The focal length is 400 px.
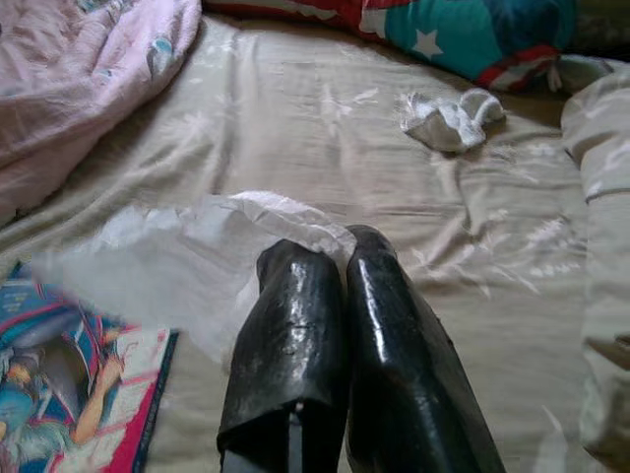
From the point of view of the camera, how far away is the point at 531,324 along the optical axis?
398 mm

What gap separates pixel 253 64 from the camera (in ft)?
2.543

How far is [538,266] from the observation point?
0.465 m

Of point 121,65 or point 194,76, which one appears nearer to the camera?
point 121,65

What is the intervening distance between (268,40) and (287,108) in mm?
301

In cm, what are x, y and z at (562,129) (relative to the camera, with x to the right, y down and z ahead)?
(44.3, -18.5, 70.8)

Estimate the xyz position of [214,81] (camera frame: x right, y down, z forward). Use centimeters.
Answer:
(-18.2, -26.9, 70.2)

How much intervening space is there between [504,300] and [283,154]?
0.342 m

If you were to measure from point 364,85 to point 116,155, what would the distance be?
47.0 cm

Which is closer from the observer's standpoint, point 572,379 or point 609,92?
point 572,379

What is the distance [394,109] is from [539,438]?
0.551 m

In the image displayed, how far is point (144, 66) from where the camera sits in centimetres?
60.0

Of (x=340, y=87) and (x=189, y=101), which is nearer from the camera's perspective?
(x=189, y=101)

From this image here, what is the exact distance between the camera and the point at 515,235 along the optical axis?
0.504 meters

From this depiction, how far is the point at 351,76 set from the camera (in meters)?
0.785

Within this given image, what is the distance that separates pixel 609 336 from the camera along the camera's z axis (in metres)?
0.330

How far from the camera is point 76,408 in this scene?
28.2 centimetres

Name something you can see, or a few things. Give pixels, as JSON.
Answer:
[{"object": "thin translucent plastic wrapper", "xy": [212, 245]}]
